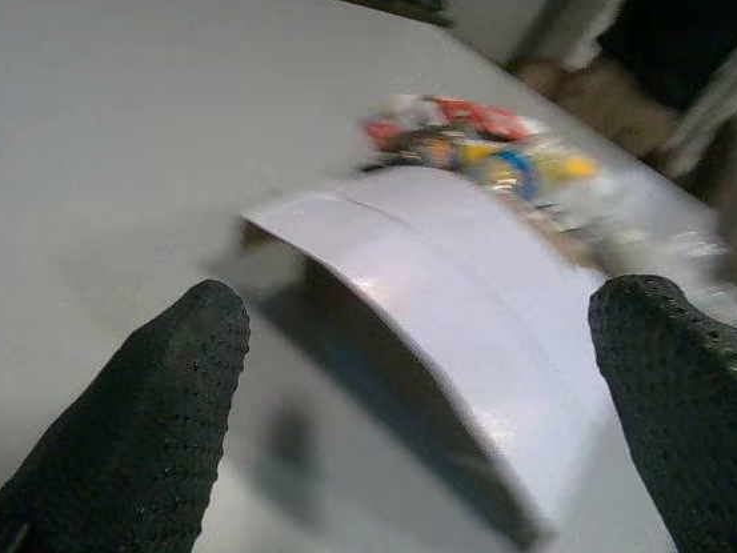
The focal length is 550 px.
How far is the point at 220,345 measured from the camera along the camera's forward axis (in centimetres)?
8.8

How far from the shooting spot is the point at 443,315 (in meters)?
0.204

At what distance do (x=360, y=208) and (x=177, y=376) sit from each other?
0.174 m

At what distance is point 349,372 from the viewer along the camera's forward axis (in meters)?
0.241

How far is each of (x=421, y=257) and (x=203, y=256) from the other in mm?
102

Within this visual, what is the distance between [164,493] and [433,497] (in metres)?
0.161

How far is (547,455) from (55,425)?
0.575 ft

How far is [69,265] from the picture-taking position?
0.694 ft

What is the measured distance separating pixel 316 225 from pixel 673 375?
0.524ft

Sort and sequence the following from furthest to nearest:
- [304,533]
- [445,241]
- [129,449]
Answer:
[445,241] → [304,533] → [129,449]

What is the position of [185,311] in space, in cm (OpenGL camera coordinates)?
(-2.7, -0.5, -8.3)

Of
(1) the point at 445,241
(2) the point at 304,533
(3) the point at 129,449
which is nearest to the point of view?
(3) the point at 129,449

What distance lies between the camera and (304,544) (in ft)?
0.568

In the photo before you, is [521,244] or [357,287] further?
[521,244]

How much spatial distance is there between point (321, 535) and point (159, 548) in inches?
4.87

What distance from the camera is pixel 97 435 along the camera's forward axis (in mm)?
61

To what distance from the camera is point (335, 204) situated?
23.7cm

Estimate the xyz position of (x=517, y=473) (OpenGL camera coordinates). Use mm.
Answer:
(50, -66, -186)

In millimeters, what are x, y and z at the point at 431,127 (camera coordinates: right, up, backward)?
(49, 118, -431)

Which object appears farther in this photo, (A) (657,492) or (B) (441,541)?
(B) (441,541)

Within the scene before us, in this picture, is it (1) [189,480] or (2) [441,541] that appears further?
(2) [441,541]

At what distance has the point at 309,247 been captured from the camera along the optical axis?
206 millimetres

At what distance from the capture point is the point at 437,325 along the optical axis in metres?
0.199
